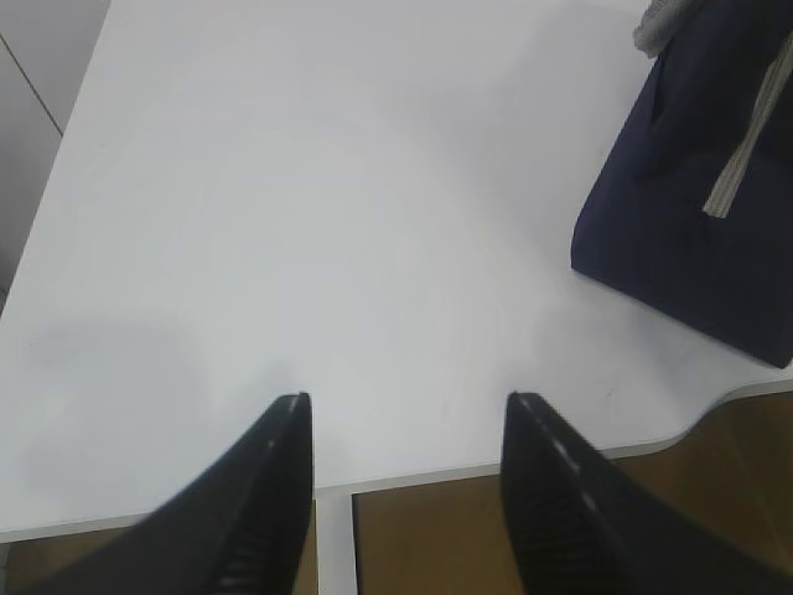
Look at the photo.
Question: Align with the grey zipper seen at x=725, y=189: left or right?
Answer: I'm going with right.

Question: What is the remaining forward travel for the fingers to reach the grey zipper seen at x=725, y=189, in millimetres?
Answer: I'd say 200 millimetres.

